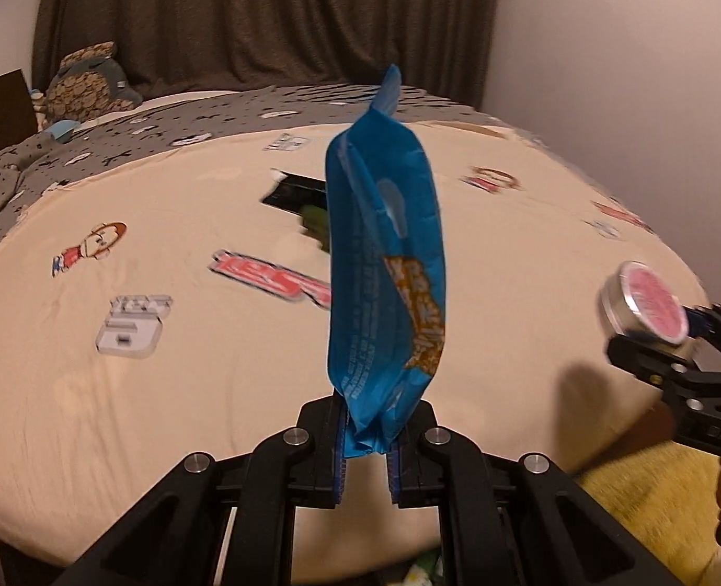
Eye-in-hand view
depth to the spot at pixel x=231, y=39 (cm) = 104.2
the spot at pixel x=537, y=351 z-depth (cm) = 22.0
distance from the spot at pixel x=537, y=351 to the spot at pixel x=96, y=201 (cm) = 61.3
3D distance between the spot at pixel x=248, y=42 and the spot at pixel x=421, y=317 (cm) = 161.6
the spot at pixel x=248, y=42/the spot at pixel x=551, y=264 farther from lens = spot at pixel x=248, y=42
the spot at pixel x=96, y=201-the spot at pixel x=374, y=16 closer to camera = spot at pixel x=96, y=201
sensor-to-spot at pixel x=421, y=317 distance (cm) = 6.5
